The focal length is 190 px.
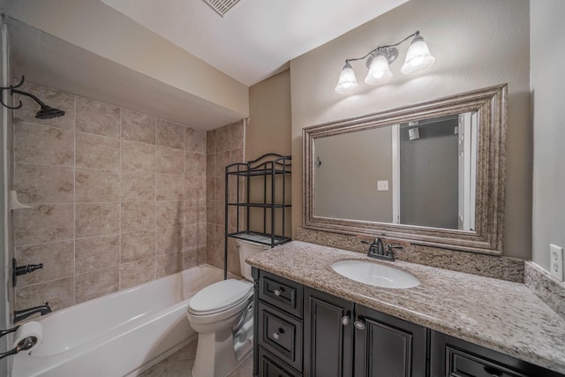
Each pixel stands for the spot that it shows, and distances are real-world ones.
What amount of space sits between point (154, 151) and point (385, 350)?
7.82ft

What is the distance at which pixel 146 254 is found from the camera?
195 centimetres

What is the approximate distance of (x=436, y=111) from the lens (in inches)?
39.8

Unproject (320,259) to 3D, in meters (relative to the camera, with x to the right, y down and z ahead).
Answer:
(0.22, 0.42, 1.13)

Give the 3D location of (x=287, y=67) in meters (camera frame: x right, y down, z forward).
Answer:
(0.04, -1.07, 1.68)

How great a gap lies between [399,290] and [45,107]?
1996mm

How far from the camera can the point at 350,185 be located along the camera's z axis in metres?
1.32

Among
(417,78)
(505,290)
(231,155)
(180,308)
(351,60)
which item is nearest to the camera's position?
(505,290)

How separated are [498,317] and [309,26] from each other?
169 cm

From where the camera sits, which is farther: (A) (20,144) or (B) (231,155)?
(B) (231,155)

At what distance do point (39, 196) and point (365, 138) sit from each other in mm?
2361

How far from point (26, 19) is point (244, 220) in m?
1.81

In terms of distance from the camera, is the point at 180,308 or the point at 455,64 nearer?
the point at 455,64

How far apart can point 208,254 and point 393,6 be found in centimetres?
282

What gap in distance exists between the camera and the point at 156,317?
1445 mm

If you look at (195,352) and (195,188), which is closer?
(195,352)

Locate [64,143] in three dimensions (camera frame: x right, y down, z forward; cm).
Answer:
(-171, -35, 150)

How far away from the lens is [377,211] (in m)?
1.21

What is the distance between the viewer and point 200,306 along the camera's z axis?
1332 mm

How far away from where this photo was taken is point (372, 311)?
2.42 ft

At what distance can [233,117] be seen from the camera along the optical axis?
2012 millimetres

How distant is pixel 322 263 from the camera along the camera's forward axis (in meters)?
1.06

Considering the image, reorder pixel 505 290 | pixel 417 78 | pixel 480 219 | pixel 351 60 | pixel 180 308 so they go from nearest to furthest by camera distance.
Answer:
1. pixel 505 290
2. pixel 480 219
3. pixel 417 78
4. pixel 351 60
5. pixel 180 308
